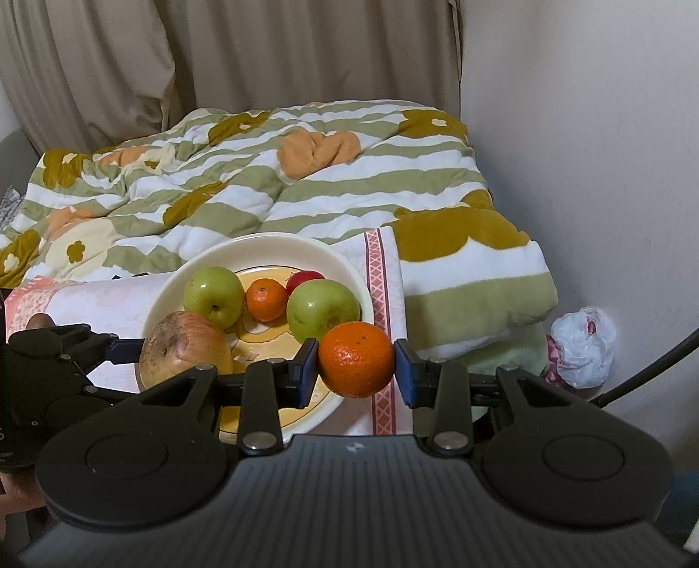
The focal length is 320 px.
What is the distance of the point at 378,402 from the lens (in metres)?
0.214

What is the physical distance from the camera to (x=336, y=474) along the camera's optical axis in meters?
0.048

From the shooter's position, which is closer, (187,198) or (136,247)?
(136,247)

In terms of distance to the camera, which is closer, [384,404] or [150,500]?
[150,500]

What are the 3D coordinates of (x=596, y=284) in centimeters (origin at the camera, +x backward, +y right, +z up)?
(-51.7, 48.2, -3.0)

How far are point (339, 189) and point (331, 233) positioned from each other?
0.212 m

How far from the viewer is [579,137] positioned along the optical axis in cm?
49.9

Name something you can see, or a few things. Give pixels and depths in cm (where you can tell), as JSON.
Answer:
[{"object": "plate", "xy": [350, 279]}, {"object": "cloth", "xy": [384, 279], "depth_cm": 29.5}, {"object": "small mandarin", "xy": [265, 299], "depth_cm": 25.4}, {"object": "red fruit", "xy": [306, 276]}, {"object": "green apple", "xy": [214, 295], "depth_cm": 23.6}, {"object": "quilt", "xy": [270, 174], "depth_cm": 72.9}]

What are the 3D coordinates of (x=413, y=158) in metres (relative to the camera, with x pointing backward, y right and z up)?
(-0.758, 0.145, 0.269)

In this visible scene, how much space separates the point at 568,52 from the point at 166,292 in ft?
2.548

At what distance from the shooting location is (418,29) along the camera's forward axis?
100.3cm

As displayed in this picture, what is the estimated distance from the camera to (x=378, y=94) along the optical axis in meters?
1.236

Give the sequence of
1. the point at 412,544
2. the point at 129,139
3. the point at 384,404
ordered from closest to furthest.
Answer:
the point at 412,544 → the point at 384,404 → the point at 129,139

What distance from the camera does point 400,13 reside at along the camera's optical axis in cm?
95.9

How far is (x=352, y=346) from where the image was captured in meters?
0.122

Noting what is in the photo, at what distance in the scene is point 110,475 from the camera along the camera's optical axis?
36 mm

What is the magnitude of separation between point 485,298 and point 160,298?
0.374 m

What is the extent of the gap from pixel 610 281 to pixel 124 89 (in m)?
1.728
